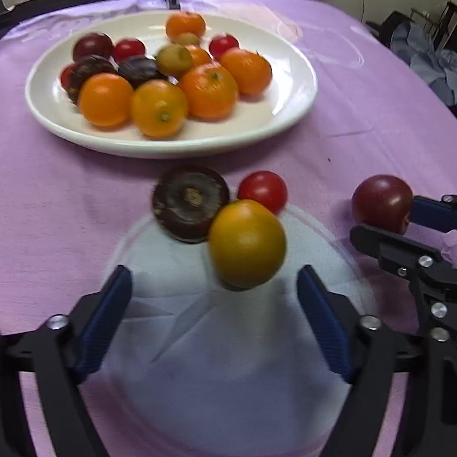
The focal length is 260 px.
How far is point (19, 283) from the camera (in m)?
0.114
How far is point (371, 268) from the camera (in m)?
0.144
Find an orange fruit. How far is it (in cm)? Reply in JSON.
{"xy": [211, 90], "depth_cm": 16.6}
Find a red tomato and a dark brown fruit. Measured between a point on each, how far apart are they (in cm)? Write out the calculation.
Red tomato: pixel (263, 187), depth ~ 13.9 cm
Dark brown fruit: pixel (189, 195), depth ~ 13.8 cm
Offset across the image ~ 3.9 cm
Depth offset = 13.9 - 13.8 = 0.1 cm
Total distance = sqrt(offset across the image**2 + depth offset**2) = sqrt(3.9**2 + 0.1**2) = 3.9 cm
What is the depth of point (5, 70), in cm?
22.1
